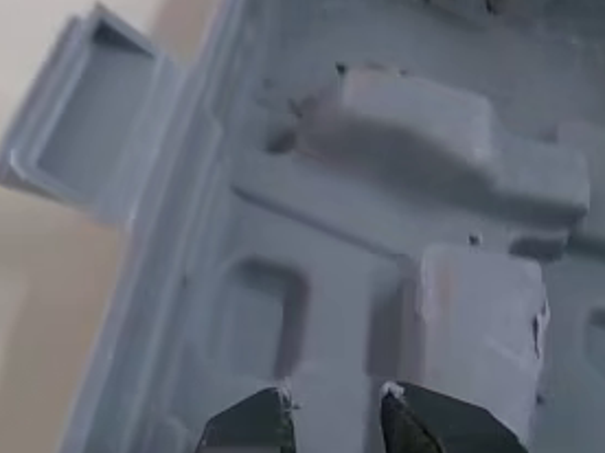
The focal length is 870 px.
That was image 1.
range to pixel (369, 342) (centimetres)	14
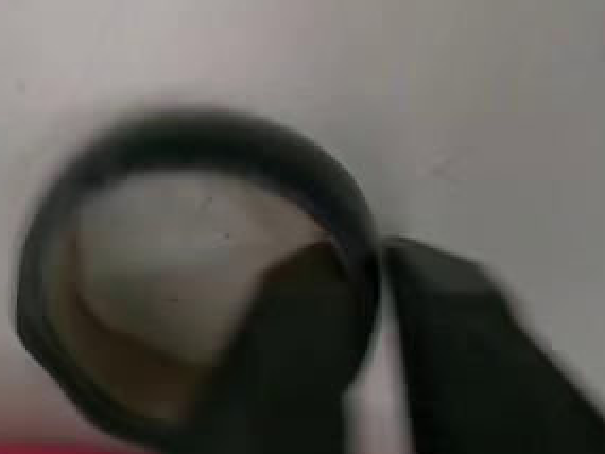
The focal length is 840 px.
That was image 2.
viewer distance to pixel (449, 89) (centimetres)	9
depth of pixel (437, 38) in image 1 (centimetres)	20
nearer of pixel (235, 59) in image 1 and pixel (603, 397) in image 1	pixel (603, 397) in image 1
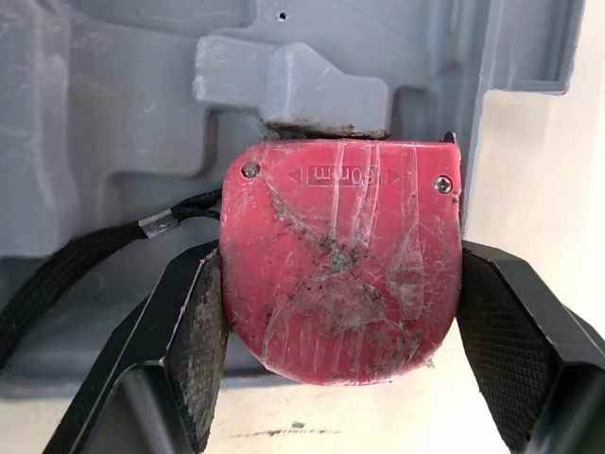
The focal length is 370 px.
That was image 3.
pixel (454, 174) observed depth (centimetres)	9
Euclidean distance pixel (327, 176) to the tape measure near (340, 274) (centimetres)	2
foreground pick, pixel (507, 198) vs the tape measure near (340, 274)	tape measure near (340, 274)
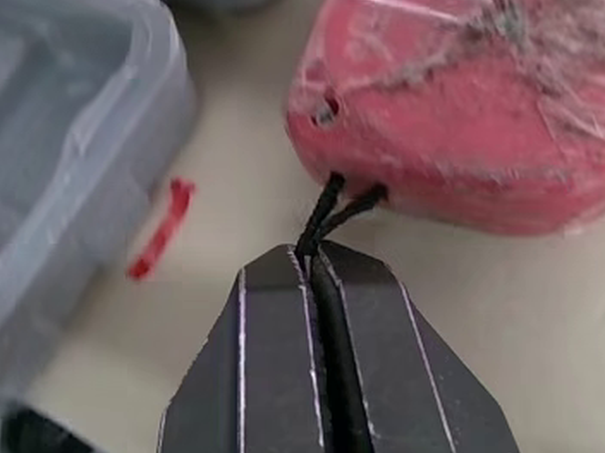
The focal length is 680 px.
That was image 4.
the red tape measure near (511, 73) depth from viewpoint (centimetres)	9
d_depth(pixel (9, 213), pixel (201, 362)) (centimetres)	4
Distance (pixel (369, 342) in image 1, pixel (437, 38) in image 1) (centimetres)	9
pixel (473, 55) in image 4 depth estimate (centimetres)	10
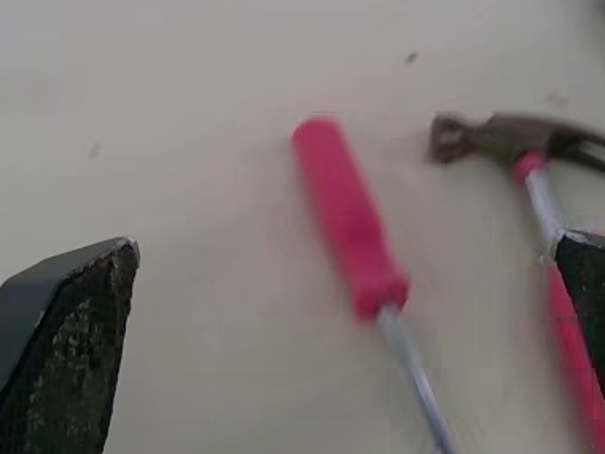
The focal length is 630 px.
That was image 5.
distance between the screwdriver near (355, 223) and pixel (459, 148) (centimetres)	6
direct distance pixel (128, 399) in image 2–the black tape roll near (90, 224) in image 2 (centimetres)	2
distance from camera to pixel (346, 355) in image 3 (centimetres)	8
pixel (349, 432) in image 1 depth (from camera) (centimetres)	12
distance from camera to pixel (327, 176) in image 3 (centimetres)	9
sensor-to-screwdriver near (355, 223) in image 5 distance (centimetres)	21
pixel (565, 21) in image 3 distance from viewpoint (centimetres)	9
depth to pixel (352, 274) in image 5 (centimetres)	21
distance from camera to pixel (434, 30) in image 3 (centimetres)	10
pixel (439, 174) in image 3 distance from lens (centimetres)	9
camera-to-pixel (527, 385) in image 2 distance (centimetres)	7
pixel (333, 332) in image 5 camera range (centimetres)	20
